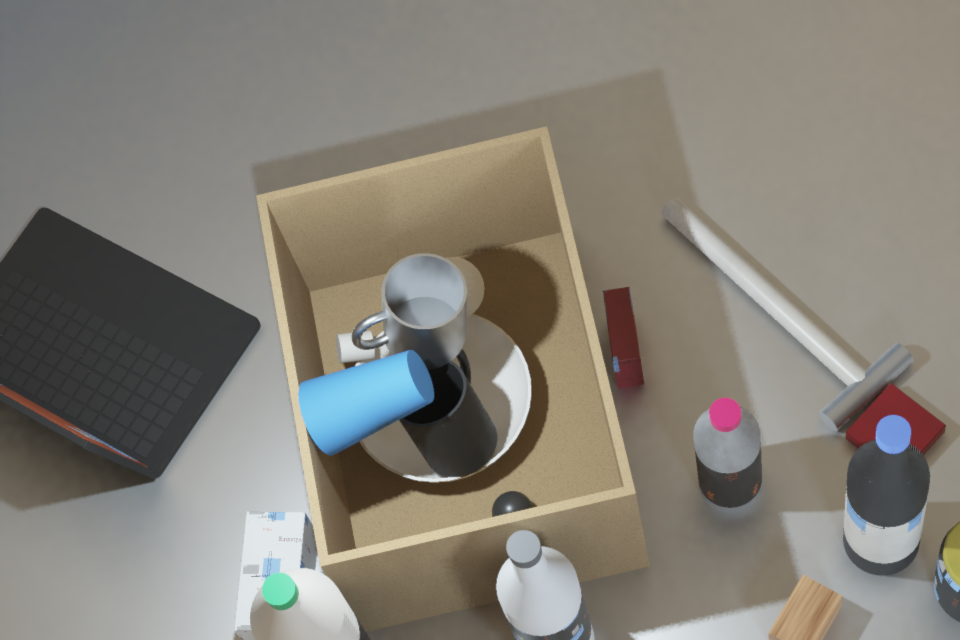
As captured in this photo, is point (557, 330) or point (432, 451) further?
point (557, 330)

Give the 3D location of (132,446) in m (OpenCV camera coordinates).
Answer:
(-0.370, 0.135, 2.327)

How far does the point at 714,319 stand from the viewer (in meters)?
2.31

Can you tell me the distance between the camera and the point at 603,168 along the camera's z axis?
240.5cm

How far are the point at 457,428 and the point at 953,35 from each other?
0.74 meters

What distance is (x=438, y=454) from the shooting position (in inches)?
85.98

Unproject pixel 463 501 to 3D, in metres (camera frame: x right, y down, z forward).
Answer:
(-0.017, 0.188, 2.263)

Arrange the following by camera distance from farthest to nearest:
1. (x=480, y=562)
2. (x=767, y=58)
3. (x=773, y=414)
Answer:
(x=767, y=58), (x=773, y=414), (x=480, y=562)

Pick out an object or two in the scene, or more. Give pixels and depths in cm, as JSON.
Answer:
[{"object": "cylinder", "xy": [351, 352], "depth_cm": 226.1}, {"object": "mug", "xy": [420, 310], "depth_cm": 219.1}]

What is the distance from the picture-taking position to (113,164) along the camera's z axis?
2.49 meters

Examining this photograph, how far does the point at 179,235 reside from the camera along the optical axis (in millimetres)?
2440

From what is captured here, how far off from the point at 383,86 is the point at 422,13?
10.3 centimetres

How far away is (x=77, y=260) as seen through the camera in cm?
243.0

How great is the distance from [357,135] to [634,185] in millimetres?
321

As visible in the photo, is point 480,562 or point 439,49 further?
point 439,49

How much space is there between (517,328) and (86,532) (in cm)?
50.5

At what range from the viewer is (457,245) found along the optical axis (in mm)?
2356

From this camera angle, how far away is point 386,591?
212.3 centimetres
